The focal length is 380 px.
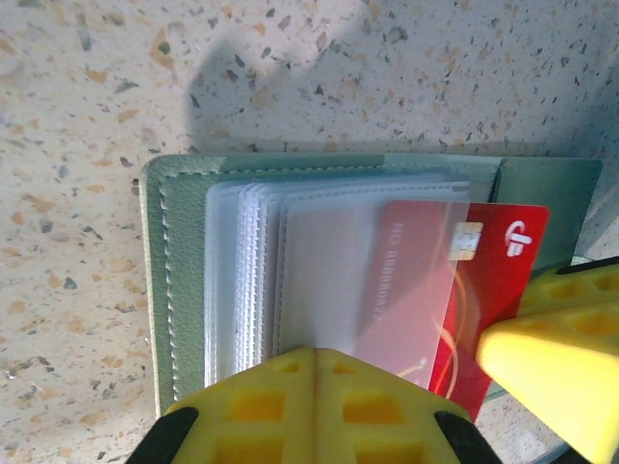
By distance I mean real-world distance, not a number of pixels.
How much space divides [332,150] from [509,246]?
58 mm

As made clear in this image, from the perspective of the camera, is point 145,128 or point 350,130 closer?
point 145,128

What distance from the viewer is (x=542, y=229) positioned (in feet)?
0.350

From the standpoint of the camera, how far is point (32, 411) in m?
0.077

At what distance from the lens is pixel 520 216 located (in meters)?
0.102

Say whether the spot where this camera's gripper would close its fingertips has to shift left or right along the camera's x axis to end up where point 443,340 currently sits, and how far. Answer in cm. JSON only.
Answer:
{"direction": "right", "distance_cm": 3.8}

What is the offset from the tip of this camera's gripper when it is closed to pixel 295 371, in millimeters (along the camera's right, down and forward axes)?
(-4, -5, -15)

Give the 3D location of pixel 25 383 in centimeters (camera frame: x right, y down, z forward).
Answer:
(-5.7, 3.0, 7.5)

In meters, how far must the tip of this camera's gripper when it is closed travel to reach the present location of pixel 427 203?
0.050

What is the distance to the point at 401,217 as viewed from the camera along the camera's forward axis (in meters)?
0.091

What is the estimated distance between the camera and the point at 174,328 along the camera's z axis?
8.2 cm

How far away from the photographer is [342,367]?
79 mm

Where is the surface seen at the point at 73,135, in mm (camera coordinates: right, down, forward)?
(-41, -17, 64)

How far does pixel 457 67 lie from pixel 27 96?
0.097 meters

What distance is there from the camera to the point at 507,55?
0.354ft

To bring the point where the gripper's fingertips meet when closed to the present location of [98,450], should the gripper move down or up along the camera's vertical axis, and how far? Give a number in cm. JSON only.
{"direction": "down", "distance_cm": 1.7}

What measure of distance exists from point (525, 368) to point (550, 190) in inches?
2.66

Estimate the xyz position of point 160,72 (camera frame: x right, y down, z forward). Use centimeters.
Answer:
(-2.7, -2.9, 6.7)

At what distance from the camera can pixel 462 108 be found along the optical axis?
107 mm

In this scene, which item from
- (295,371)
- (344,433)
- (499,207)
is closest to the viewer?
(344,433)

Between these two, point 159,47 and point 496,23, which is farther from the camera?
point 496,23

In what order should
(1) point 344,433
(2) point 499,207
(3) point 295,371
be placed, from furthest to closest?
(2) point 499,207, (3) point 295,371, (1) point 344,433

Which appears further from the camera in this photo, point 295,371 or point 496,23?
point 496,23

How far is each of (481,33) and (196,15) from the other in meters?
0.076

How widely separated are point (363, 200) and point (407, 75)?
3.6cm

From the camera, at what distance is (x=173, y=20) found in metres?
0.066

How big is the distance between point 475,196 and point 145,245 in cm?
9.6
